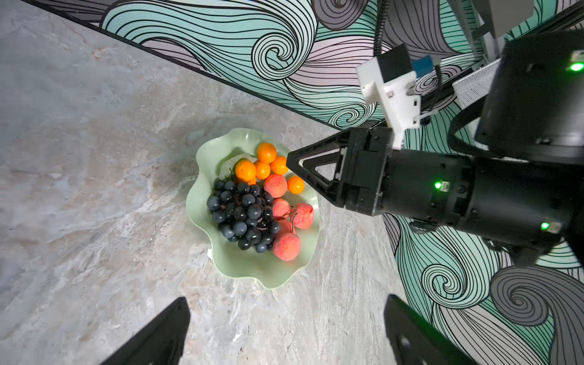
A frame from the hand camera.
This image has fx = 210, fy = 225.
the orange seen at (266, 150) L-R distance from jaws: 3.1 cm to the left
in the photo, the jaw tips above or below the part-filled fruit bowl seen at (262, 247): below
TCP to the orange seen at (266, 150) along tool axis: 26.3 cm
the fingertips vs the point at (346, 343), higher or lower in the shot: higher
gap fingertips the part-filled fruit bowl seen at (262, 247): 21.9 cm
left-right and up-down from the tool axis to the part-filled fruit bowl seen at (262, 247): 3.5 cm to the left, 12.6 cm down
